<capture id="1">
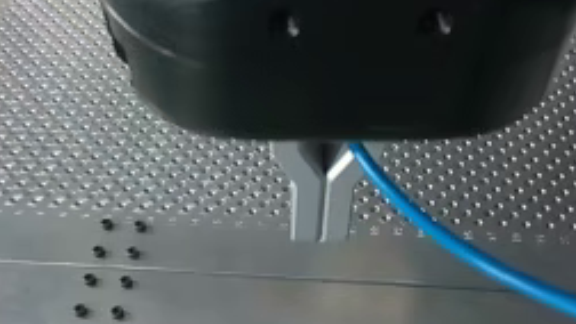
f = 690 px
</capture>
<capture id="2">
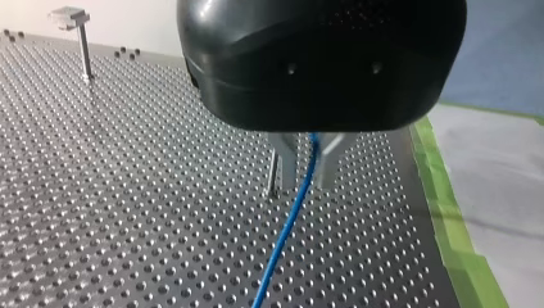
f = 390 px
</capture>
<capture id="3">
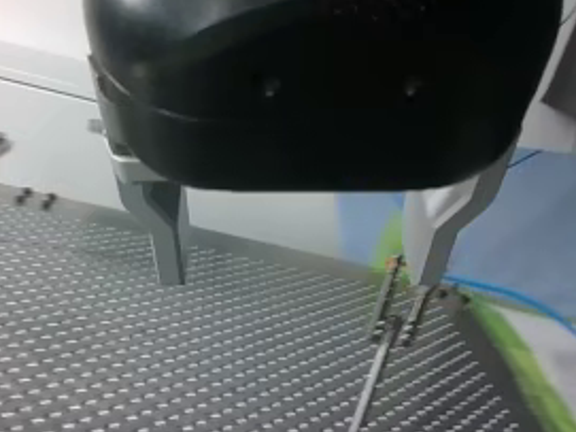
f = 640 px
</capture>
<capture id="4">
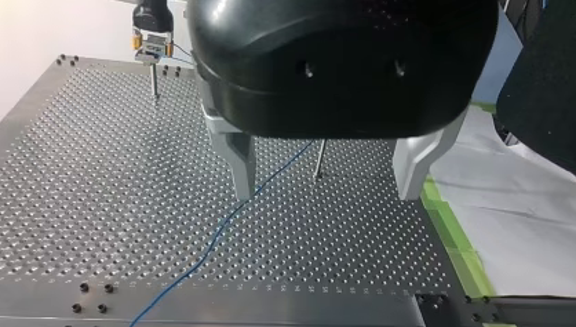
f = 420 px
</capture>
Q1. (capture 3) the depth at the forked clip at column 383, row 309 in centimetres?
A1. 41.9 cm

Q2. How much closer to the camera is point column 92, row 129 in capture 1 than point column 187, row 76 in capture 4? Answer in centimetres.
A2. 34.5 cm

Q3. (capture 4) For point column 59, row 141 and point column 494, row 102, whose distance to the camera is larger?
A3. Point column 494, row 102

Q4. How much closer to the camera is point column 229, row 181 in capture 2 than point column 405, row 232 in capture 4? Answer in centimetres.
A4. 21.8 cm

